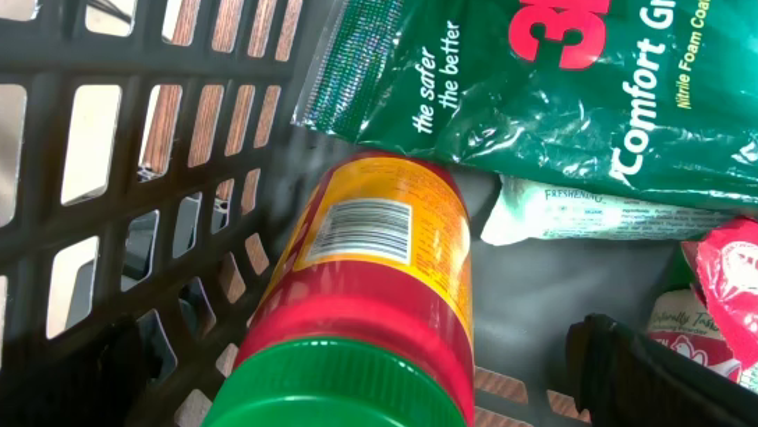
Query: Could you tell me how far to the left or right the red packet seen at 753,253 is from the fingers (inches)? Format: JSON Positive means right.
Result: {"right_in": 4.4}
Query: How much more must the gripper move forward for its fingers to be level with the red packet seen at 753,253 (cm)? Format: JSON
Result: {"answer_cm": 3.5}
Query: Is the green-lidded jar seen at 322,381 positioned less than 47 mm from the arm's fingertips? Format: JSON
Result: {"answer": true}
